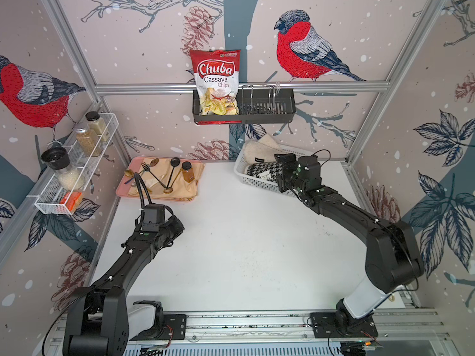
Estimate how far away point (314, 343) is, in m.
0.72
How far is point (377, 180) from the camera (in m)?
1.09
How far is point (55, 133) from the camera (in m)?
0.77
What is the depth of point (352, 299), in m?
0.62
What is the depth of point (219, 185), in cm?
111.6
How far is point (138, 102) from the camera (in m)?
1.01
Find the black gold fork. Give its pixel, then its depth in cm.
(144, 166), 120.3 cm
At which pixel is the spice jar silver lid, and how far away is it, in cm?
(88, 140), 76.3 cm
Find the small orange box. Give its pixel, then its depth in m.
(71, 200), 0.668 m
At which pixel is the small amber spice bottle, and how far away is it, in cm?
(188, 175), 109.9 cm
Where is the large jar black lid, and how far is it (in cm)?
(57, 158), 64.7 cm
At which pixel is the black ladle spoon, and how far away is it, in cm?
(175, 162), 121.6 cm
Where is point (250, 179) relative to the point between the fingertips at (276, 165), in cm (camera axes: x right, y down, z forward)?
-8.6, 5.2, 14.9
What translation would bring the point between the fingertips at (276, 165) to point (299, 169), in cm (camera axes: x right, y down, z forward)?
3.0, 2.3, -19.6
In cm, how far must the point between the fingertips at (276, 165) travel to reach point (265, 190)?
20.6
